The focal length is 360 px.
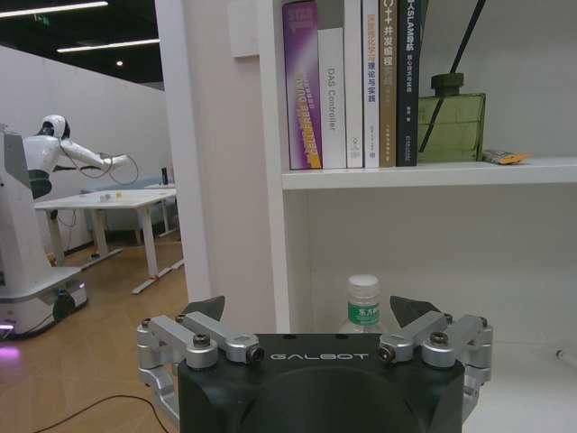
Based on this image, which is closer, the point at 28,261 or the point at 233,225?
the point at 233,225

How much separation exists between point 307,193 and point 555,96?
0.427 metres

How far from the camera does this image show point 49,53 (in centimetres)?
537.3

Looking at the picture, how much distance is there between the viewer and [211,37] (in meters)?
0.634

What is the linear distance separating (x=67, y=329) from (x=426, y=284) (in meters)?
2.468

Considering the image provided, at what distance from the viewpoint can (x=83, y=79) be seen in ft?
13.572

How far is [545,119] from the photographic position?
1.863ft

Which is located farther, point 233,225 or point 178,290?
point 178,290

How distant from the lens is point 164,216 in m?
4.558

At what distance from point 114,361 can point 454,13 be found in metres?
2.162

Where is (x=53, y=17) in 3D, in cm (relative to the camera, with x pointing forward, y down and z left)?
(531.1, -305.8, 355.3)

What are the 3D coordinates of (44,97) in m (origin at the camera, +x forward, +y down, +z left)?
(3.666, -1.278, 2.551)

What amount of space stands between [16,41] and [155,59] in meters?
1.946

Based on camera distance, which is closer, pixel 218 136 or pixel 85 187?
pixel 218 136

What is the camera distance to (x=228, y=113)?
2.156 feet

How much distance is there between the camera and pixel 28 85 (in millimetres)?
3510

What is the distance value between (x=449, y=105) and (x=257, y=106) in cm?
32.6

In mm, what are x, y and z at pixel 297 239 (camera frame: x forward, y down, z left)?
(530, 28, -11)

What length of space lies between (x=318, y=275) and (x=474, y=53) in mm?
462

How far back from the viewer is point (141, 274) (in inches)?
127.73

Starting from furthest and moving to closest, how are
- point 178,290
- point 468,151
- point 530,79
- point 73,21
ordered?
point 73,21
point 178,290
point 530,79
point 468,151

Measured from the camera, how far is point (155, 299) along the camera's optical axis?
2.729 metres

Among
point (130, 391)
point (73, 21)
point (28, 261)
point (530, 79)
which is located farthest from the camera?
point (73, 21)
